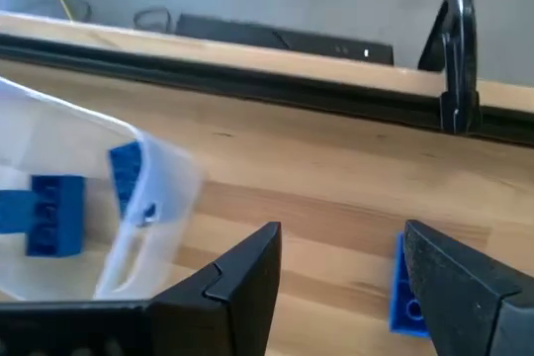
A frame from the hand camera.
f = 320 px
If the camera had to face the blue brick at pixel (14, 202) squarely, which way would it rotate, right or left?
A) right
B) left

B

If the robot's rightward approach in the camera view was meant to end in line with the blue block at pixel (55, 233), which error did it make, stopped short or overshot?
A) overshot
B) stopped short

A

